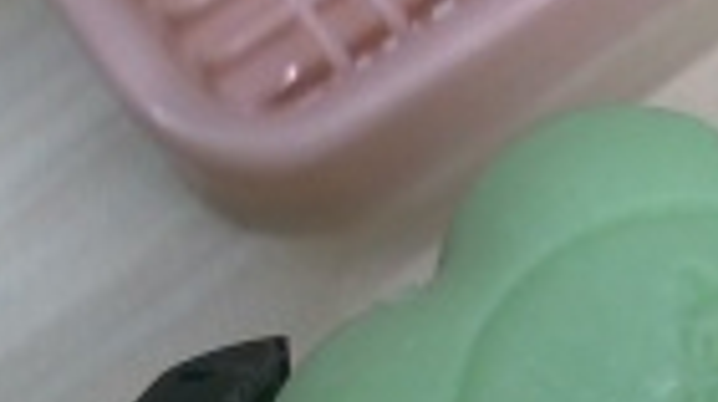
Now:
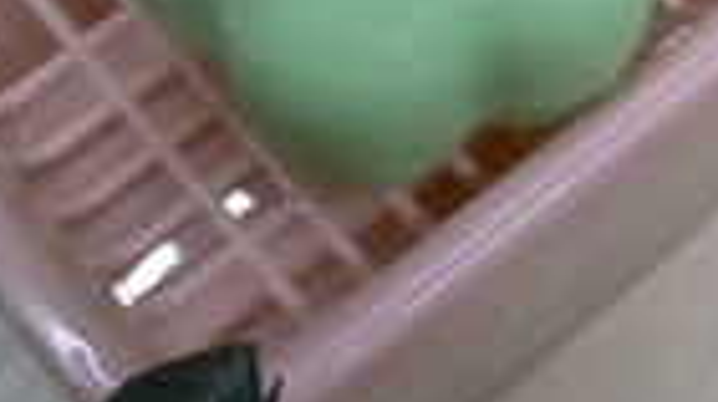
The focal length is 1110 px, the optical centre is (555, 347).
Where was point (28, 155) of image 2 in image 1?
out of view
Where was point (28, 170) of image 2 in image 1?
out of view
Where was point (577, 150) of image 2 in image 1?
out of view
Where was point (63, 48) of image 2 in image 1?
out of view
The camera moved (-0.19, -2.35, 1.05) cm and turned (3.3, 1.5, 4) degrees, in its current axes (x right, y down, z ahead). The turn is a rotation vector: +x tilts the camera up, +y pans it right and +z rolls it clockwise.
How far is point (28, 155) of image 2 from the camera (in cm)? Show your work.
Match in image 1: out of view, so can't triangulate
Depth by eye ≈ 14.5 cm
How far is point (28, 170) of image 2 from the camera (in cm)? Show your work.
Match in image 1: out of view, so can't triangulate
Depth by eye ≈ 14.5 cm
